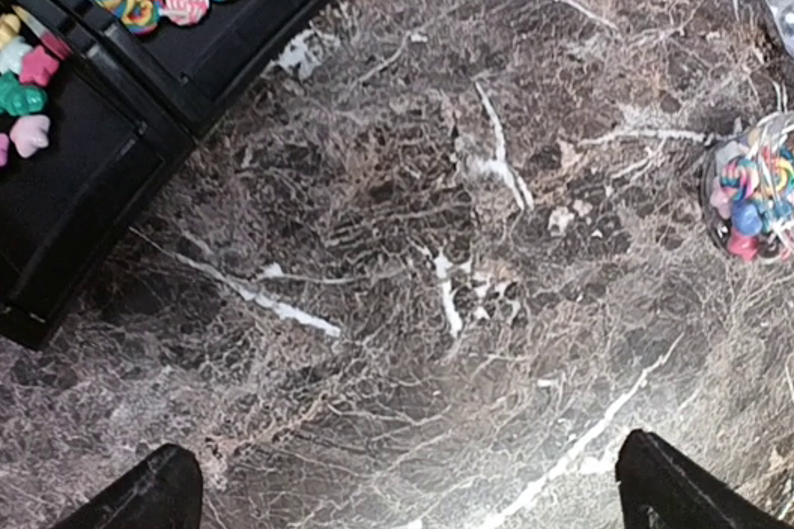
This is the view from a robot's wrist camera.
How far across, left or right, is the jar at (778,191) from the jaws in millimetres? Roughly is fine. Compared with the fingertips, the jar at (778,191) sits off to the side by 206 mm right.
I want to know how far the jar at (778,191) is from the camera. Use millimetres. Roughly is fine. In this image, the depth of the jar at (778,191) is roughly 233 mm.
